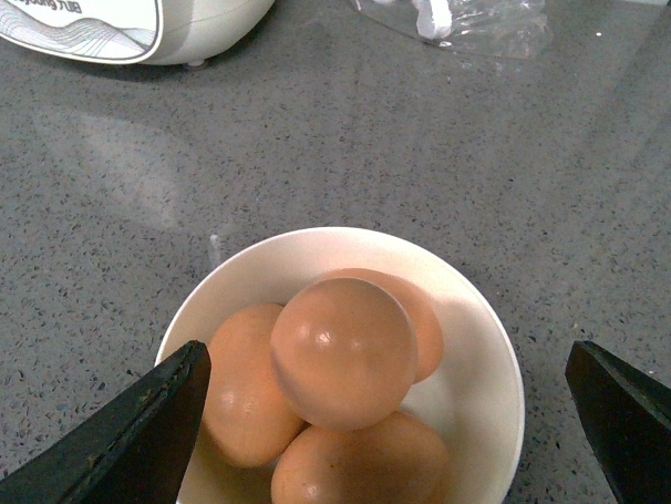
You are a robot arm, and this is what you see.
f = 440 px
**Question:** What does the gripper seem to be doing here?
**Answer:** reaching to pick up an egg

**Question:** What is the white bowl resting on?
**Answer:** a grey speckled countertop

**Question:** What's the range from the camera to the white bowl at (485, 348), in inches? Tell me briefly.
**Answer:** Approximately 6.1 in.

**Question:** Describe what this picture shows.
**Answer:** Two black gripper fingers are positioned over a white bowl of brown eggs on a dark grey speckled counter, with part of a white appliance and some clear plastic in the background.

